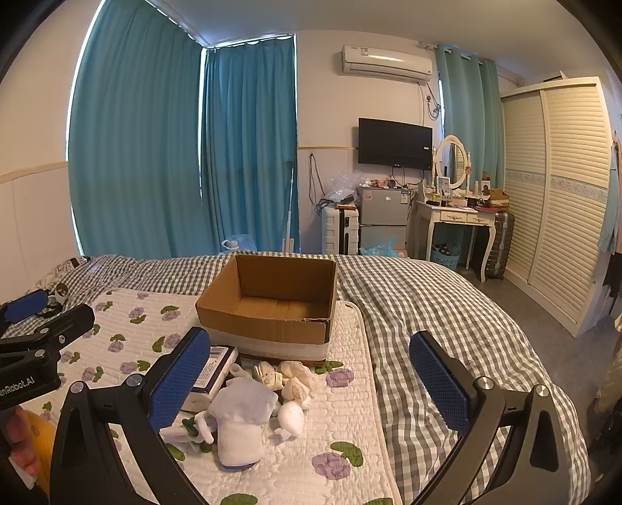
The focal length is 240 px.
<question>From the camera, how far is the point at <186, 182>?</question>
<answer>176 cm.</answer>
<question>What's the z-distance of the point at <472, 259> from the camera?</question>
<answer>210 cm.</answer>
<question>How far apart, point to point, are the point at <228, 323> and the point at <472, 259>?</question>
<answer>254 cm.</answer>
<question>How distant is the point at <414, 227> from the point at <438, 420>?</question>
<answer>203 cm.</answer>
<question>Say the depth of the point at <416, 117>.</question>
<answer>181 cm.</answer>
